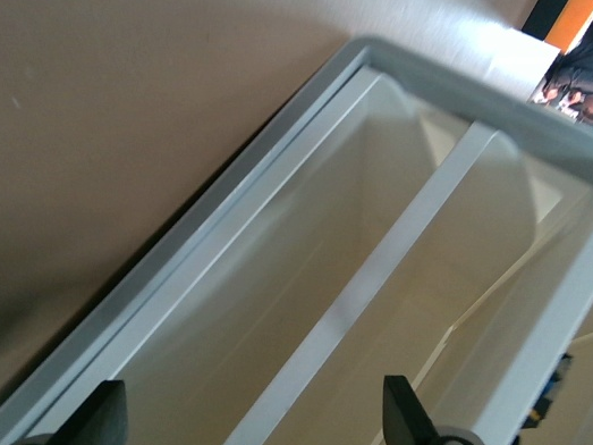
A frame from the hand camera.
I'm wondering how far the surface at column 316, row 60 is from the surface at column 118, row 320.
15.8 cm
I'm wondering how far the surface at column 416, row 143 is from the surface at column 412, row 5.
10.4 cm
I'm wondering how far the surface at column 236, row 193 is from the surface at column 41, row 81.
10.0 cm
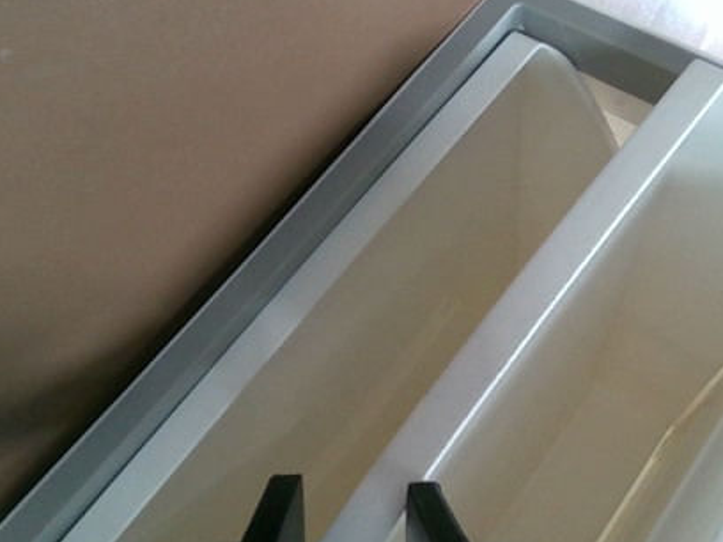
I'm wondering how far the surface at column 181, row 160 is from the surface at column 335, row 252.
5.7 cm
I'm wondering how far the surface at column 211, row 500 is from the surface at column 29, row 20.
14.9 cm
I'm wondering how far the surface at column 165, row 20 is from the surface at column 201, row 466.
12.4 cm
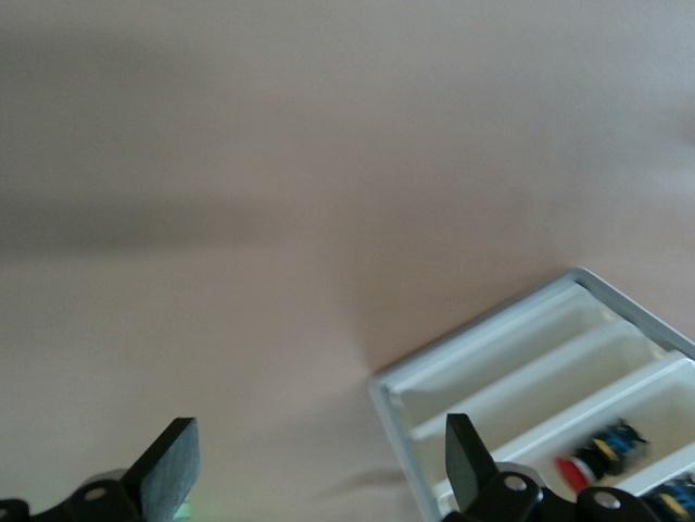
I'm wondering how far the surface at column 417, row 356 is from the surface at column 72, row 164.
38.7 cm
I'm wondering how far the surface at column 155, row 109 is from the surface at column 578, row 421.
42.6 cm
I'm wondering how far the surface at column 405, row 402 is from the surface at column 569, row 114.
33.5 cm
